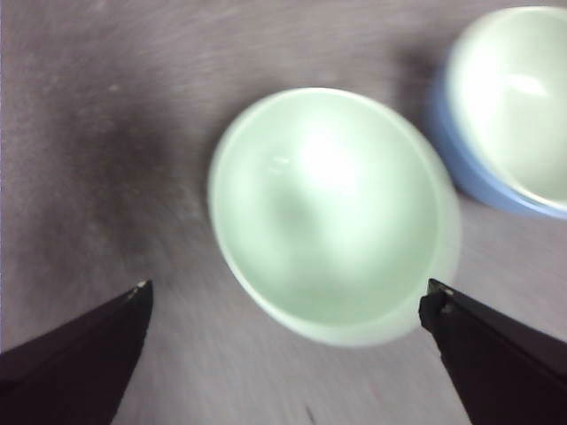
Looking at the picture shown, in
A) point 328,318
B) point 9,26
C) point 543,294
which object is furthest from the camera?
point 543,294

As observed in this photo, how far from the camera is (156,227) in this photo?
0.803 feet

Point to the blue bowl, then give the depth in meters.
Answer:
(461, 169), 0.272 meters

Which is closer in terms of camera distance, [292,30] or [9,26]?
[9,26]

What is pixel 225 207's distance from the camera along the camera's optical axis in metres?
0.217

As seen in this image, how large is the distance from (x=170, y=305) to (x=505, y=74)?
299 mm

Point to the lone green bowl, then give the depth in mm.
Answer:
(332, 213), 267 mm

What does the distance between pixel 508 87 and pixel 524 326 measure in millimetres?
283

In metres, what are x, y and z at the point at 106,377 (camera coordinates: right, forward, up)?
(-0.047, 0.103, -0.042)

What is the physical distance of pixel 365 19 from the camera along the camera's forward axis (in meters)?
0.331

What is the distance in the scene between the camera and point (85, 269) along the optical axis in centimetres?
22.8

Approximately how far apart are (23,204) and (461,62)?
0.932ft

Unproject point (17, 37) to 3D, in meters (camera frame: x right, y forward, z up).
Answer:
(-0.173, 0.254, 0.111)

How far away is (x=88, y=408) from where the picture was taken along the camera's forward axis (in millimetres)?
96

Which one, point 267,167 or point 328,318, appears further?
point 267,167

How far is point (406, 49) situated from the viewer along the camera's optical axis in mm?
333

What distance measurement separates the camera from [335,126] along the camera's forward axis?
0.843ft

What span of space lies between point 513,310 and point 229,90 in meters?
0.257

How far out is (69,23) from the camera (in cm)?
26.6
